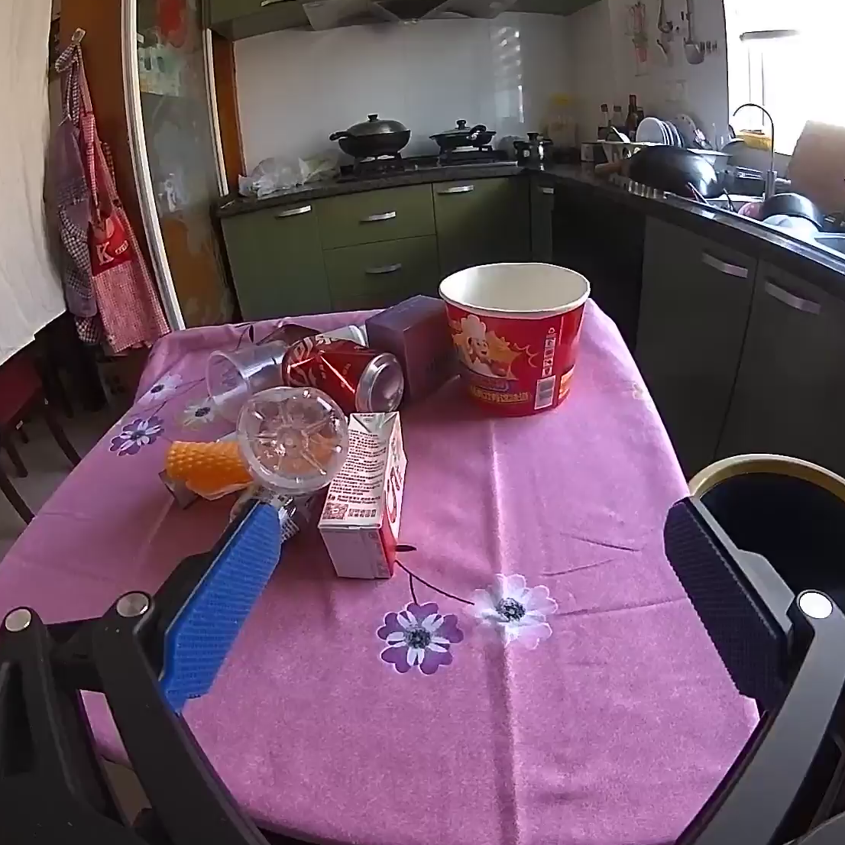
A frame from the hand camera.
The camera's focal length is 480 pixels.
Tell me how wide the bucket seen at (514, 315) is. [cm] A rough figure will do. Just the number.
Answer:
11
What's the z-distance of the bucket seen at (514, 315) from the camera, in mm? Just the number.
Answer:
365
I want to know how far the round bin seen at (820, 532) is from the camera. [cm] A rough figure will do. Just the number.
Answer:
36
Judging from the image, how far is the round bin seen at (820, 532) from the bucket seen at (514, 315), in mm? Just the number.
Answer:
377
